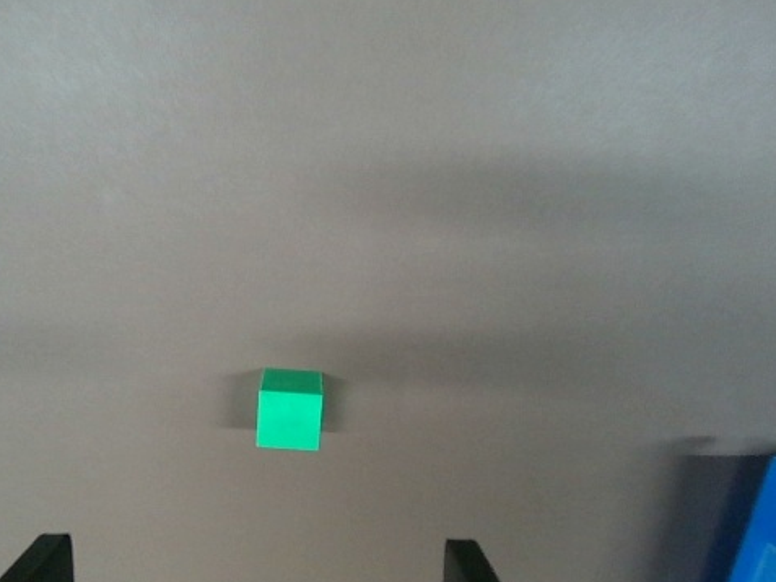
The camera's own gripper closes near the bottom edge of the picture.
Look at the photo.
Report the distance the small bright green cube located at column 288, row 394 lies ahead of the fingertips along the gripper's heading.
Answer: 0.167 meters
